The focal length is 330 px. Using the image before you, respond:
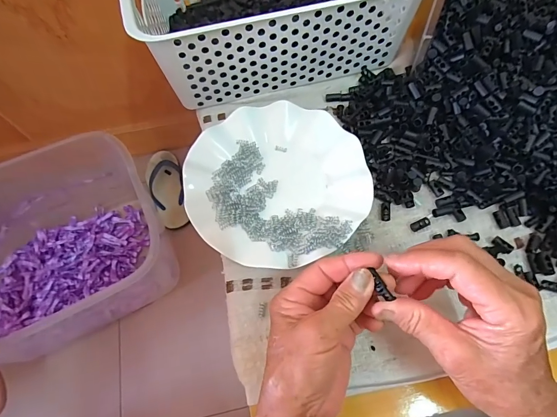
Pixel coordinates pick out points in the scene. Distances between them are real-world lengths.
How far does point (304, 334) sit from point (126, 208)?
0.78m

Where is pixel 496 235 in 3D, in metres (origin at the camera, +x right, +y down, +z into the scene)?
(0.216, 0.027, 0.327)

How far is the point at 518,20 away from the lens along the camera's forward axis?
338 millimetres

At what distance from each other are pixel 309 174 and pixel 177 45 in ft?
0.59

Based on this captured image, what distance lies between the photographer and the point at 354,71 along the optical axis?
0.41m

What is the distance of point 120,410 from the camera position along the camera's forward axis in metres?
0.72

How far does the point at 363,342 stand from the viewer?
0.964 ft

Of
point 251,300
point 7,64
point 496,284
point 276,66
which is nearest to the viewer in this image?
point 496,284

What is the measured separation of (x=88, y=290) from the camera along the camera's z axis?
29.99 inches

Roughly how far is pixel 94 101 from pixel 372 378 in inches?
32.75

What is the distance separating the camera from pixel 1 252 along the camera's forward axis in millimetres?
843

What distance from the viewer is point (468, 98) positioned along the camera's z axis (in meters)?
0.34

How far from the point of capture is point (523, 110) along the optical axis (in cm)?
33.0

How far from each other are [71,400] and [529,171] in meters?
0.92

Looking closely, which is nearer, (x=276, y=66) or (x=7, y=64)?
(x=276, y=66)

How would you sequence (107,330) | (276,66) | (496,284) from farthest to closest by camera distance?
(107,330), (276,66), (496,284)

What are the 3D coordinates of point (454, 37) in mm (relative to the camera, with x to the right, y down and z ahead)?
(178, -173, 333)

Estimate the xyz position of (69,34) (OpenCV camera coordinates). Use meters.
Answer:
(-0.375, -0.313, 0.608)

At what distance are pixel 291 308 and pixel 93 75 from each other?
0.71 metres

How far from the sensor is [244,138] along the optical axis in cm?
37.7

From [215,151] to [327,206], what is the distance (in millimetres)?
135

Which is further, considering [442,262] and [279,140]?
[279,140]

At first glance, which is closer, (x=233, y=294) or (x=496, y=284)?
(x=496, y=284)
